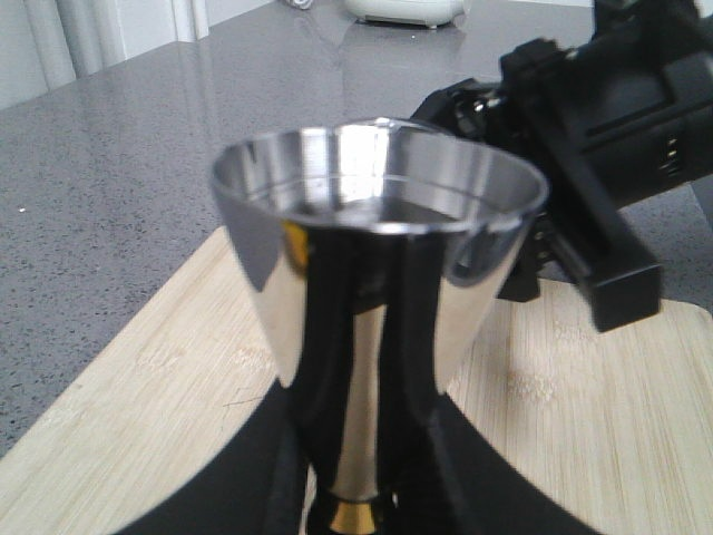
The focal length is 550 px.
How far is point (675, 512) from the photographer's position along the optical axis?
0.192m

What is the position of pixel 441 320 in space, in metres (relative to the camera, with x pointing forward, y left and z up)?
(0.069, -0.011, -0.009)

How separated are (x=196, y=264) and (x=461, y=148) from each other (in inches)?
9.26

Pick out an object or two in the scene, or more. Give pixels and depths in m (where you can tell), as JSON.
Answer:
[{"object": "white appliance", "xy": [408, 12]}, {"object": "jigger", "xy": [373, 280], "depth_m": 0.062}]

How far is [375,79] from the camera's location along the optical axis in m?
0.669

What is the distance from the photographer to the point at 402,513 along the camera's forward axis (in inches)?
3.46

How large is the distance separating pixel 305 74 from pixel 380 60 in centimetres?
11.8

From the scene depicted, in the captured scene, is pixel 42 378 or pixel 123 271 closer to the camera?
pixel 42 378

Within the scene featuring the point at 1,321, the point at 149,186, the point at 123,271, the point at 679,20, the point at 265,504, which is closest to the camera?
the point at 265,504

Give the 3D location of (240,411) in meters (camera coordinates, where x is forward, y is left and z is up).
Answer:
(0.222, 0.047, -0.067)

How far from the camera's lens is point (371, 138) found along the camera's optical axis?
0.343ft

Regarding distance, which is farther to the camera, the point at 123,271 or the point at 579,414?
the point at 123,271

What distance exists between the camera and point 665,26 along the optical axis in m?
0.184

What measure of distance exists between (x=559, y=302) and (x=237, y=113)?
0.390 meters

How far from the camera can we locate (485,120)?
0.217m

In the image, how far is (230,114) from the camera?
1.822 ft

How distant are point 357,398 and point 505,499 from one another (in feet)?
0.073

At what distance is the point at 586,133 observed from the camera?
188 millimetres
